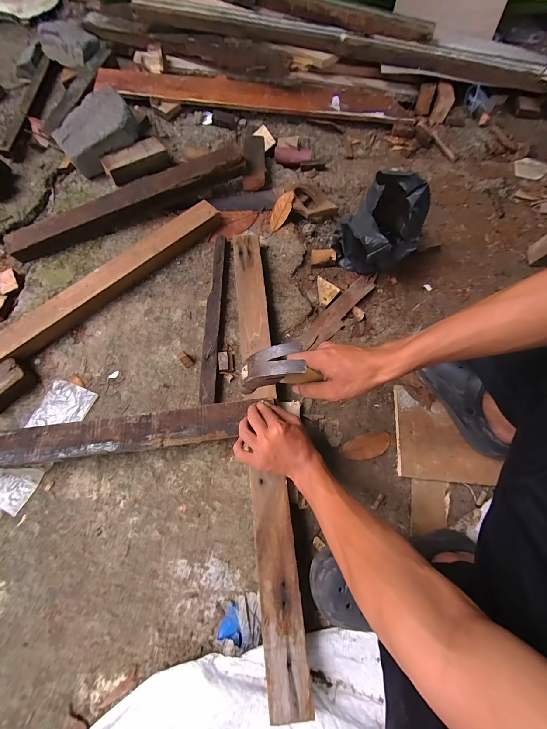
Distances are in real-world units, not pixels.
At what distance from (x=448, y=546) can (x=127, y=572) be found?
51.4 cm

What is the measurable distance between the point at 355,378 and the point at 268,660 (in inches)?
15.84

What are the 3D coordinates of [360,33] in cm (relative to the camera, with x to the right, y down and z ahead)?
(24.1, -91.6, 80.3)

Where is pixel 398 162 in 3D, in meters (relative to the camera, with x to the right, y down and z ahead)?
(0.341, -0.553, 0.794)

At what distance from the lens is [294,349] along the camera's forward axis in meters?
0.319

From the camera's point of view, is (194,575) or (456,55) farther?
(456,55)

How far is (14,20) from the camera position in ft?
3.013

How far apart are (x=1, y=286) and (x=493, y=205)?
1224mm

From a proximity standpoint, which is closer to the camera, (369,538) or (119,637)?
(369,538)

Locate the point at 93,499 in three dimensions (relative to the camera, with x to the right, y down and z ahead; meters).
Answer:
(-0.317, 0.238, 0.510)

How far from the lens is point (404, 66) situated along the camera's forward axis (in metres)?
0.797

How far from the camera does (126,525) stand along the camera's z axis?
49.8 centimetres

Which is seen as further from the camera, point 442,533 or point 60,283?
point 60,283

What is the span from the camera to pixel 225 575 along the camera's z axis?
1.572 feet

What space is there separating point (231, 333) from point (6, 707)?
2.200 feet

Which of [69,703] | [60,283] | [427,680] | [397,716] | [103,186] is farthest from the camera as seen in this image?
[103,186]

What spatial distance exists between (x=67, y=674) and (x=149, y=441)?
1.171 ft

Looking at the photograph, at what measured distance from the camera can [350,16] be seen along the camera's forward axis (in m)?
0.813

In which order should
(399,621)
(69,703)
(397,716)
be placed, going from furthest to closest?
1. (69,703)
2. (397,716)
3. (399,621)

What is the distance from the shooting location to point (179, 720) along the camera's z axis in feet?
1.306

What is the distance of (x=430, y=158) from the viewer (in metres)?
0.804

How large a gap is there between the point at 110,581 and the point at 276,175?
940mm

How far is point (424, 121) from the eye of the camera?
0.830m
